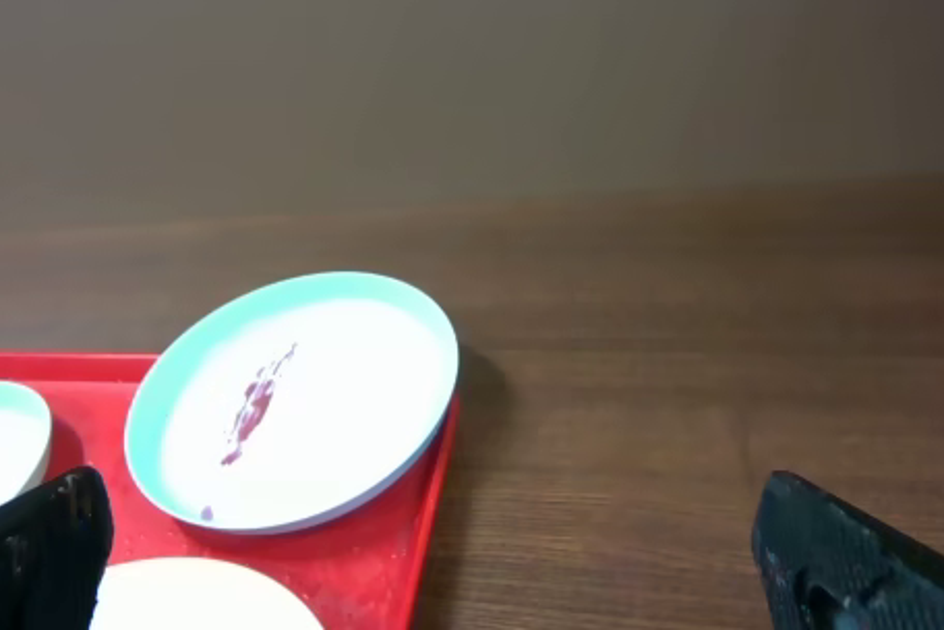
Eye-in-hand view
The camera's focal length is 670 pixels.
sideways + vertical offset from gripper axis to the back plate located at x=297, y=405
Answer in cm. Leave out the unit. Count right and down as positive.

(-7.7, 16.1)

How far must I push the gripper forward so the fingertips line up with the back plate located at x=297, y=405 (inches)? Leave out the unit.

9.2

